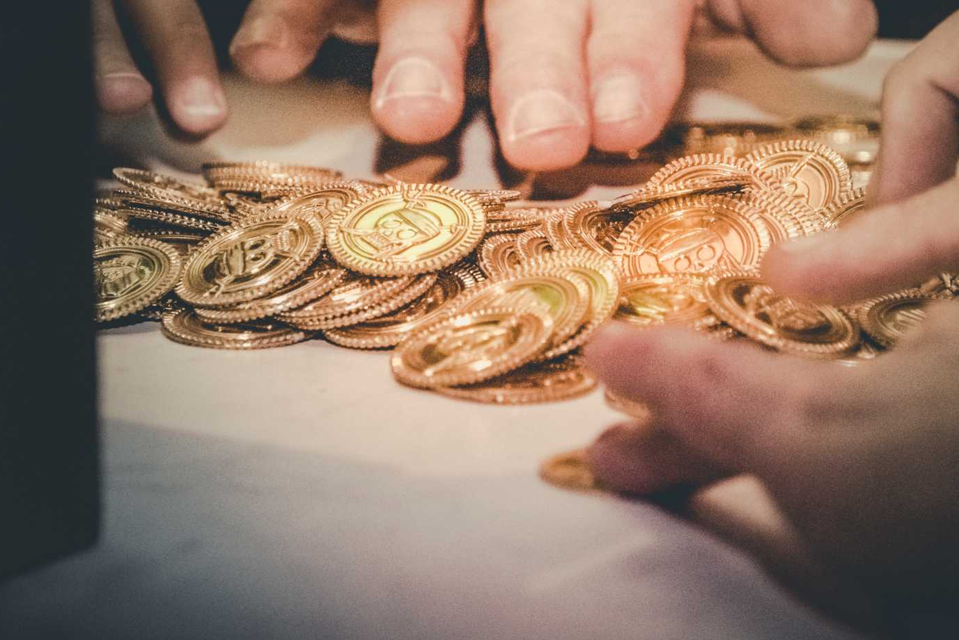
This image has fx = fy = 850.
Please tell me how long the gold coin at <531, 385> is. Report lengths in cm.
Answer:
about 3.3 cm
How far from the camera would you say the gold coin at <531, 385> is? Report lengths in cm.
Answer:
about 18.0 cm
